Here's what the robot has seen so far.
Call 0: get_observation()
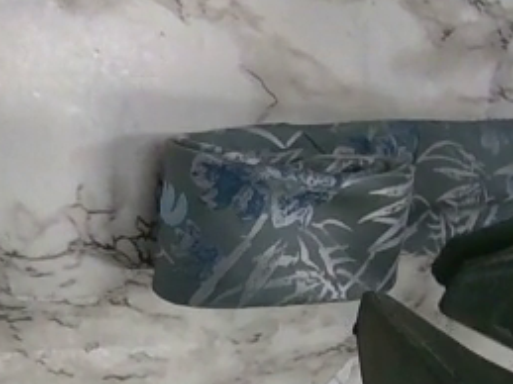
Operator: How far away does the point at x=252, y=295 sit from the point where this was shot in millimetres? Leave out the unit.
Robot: 198
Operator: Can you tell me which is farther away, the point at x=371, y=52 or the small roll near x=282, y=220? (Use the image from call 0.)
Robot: point at x=371, y=52
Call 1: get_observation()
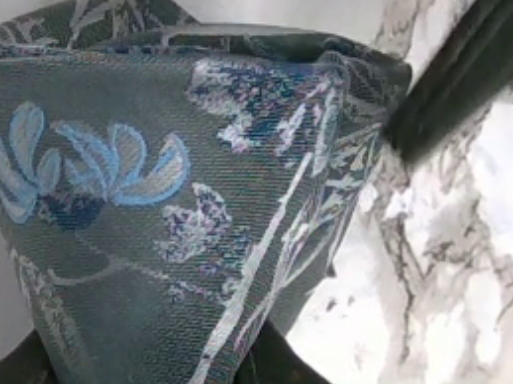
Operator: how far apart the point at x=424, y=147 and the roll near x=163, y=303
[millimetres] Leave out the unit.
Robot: 44
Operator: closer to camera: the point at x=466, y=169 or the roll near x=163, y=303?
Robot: roll near x=163, y=303
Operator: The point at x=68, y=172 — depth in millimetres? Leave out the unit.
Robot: 95
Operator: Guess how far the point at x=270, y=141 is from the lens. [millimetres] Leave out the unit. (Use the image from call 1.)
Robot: 99
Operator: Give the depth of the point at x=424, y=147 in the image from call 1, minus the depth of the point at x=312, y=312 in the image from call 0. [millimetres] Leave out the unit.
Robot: -153
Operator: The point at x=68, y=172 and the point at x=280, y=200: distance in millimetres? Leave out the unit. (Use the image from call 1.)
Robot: 28
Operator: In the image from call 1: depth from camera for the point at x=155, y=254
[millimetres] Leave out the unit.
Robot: 94
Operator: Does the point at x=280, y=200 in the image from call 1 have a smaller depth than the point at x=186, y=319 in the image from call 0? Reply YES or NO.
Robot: YES
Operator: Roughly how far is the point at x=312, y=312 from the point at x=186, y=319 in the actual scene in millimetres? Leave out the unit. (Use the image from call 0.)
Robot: 51
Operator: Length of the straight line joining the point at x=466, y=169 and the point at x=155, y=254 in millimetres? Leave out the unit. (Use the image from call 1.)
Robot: 163
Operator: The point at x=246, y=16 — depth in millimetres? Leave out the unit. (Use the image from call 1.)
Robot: 207
